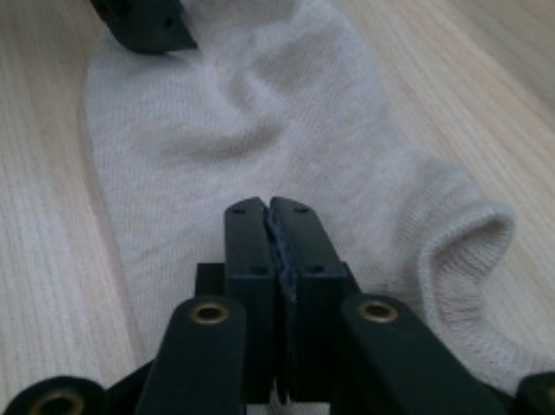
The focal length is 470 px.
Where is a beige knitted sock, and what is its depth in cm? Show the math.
Location: (234, 120)
Opposite edges: (114, 228), (422, 151)
Apparent size = sqrt((422 - 114)^2 + (228 - 151)^2) = 317 px
Real size: about 7.8 cm
Distance from the camera = focal length * real size / apparent size = 470 * 7.8 / 317 = 11.6 cm
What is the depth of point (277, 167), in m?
0.109
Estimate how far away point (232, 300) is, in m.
0.067
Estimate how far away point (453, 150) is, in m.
0.127
